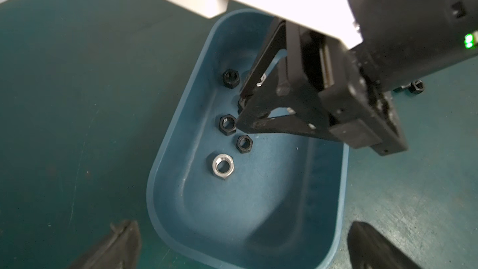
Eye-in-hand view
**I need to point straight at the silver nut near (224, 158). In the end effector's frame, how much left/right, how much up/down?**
left 0.9 inches, then down 2.8 inches

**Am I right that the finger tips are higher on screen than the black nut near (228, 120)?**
no

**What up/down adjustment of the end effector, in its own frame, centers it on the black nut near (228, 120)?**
down 1.8 inches

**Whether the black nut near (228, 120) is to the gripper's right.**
no

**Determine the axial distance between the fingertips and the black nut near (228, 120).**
6.8 inches

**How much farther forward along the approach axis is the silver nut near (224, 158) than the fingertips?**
5.4 inches

